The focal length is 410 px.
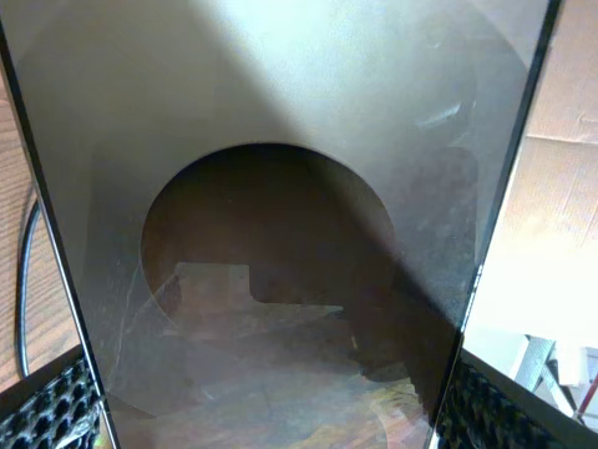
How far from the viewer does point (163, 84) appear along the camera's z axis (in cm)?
6.7

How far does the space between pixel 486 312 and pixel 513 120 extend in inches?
36.28

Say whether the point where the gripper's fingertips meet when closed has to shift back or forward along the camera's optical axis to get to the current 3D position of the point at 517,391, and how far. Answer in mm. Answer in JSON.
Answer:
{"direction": "back", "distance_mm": 20}

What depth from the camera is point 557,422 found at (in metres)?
0.065

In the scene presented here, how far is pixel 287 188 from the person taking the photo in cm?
7.6

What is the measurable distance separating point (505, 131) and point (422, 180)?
0.053ft

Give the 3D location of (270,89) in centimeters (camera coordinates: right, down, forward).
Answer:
(-0.5, -2.3, 6.9)

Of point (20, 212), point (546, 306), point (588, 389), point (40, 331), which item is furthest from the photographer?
point (588, 389)

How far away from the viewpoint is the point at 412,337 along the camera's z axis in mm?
90

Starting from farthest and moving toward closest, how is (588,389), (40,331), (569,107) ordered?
(588,389), (569,107), (40,331)

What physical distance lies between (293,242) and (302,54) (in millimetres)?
35

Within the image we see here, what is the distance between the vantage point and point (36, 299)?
265 millimetres

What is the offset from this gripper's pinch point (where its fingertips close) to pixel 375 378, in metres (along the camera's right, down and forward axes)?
(0.026, 0.002, 0.002)

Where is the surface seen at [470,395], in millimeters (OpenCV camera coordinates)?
(35, 35, 85)

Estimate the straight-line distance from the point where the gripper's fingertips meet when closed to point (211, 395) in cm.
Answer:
1.6

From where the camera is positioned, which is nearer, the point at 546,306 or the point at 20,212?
the point at 20,212

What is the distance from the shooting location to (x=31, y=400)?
2.65 inches

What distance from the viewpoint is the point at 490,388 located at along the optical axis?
0.079 m

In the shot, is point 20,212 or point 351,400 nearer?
point 351,400

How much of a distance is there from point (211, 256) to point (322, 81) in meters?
0.039

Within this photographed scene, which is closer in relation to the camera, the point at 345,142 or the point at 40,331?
the point at 345,142

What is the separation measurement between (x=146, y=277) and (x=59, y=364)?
24 mm

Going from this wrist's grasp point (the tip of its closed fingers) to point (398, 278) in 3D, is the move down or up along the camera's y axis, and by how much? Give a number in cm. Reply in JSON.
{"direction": "up", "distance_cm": 2.3}

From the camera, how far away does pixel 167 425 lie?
97mm

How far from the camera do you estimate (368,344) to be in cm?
9.2

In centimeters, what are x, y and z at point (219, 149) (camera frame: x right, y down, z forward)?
(-1.4, -1.4, 7.2)
